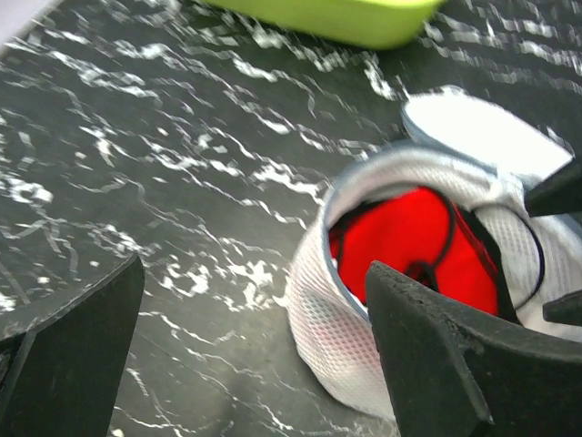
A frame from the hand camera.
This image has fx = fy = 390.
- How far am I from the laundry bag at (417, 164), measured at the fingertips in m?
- Roughly 0.179 m
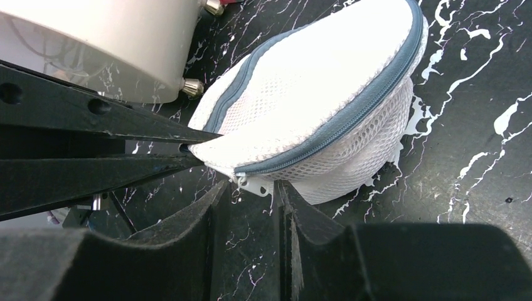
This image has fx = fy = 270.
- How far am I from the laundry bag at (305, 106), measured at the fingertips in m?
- Roughly 0.051 m
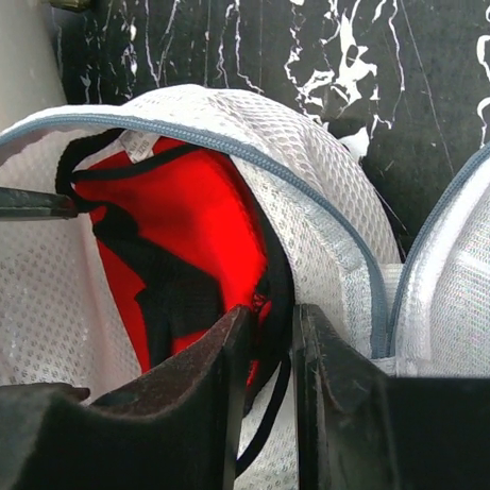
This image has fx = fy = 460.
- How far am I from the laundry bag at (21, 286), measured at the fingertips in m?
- Roughly 0.099 m
